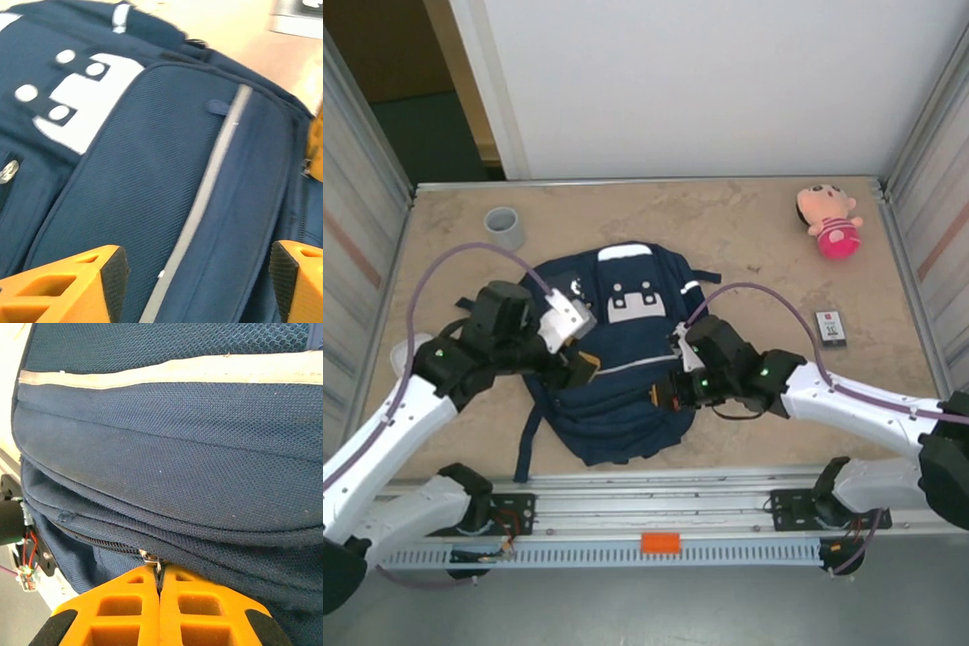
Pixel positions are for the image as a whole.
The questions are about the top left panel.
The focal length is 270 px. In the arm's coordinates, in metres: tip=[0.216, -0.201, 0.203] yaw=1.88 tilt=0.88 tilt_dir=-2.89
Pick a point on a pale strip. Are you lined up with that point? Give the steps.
Pale strip: at (214, 164)
Where the gripper would land if it went straight down: (189, 267)
Gap right in the image ≈ 0.019 m
Gap up in the image ≈ 0.076 m
Image right, in the arm's axes = (cos(yaw), sin(yaw)) = (cos(1.88), sin(1.88)) = (-0.304, 0.953)
Image up, in the arm's axes = (-sin(yaw), cos(yaw)) = (-0.953, -0.304)
Move = gap right · image right + gap up · image up = 0.019 · (-0.304, 0.953) + 0.076 · (-0.953, -0.304) = (-0.078, -0.005) m
Target = tip + move = (0.216, -0.201) + (-0.078, -0.005) = (0.138, -0.206) m
Distance to move = √((-0.078)² + (-0.005)²) = 0.078 m
Lined up (within 0.02 m)? 0.078 ≥ 0.02, so no
